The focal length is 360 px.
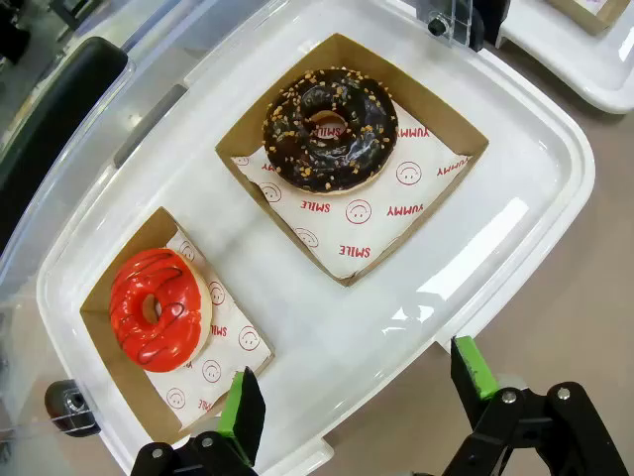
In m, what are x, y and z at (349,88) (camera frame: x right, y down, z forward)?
(0.023, -0.110, 0.240)

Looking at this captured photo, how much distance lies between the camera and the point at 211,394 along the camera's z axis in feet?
0.826

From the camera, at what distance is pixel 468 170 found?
0.226 metres

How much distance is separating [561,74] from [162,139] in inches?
13.29

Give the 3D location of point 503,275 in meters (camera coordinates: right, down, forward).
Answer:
(0.119, 0.020, 0.207)

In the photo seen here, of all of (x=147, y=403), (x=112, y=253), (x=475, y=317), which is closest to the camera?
(x=475, y=317)

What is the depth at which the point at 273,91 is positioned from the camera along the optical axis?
0.837 feet

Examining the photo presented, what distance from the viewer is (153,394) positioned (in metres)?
0.261

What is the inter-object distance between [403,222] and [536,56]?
0.573ft

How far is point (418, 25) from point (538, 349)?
263mm

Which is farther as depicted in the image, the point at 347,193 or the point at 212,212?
the point at 212,212

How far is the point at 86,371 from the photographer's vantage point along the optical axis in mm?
275

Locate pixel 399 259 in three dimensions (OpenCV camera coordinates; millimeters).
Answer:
(56, 11, 237)

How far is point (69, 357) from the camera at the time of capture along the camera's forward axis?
0.927 feet

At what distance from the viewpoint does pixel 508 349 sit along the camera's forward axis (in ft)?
0.710

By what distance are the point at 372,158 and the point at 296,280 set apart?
99 millimetres

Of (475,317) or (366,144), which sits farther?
(366,144)

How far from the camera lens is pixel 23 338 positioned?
321mm

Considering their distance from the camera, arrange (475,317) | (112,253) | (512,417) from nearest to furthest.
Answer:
(512,417), (475,317), (112,253)

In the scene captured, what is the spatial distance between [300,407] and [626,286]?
0.264 metres

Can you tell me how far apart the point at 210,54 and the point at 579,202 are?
12.54 inches

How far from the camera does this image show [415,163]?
241mm

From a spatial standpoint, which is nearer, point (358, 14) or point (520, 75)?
point (520, 75)
